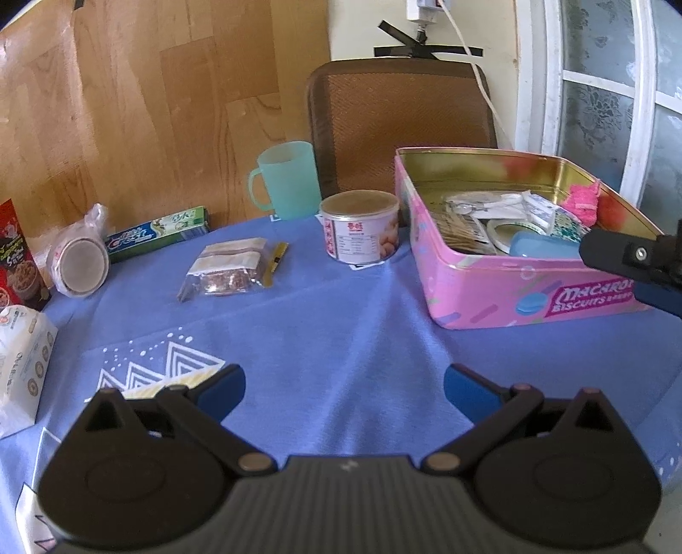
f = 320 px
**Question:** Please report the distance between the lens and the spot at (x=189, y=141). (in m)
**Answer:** 0.411

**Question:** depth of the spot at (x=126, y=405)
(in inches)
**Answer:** 2.8

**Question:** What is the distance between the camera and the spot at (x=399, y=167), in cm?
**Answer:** 37.2

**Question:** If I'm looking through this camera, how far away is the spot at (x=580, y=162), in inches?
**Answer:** 18.6

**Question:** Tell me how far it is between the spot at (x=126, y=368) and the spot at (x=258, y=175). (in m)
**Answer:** 0.299

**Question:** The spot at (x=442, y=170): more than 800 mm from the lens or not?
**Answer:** No

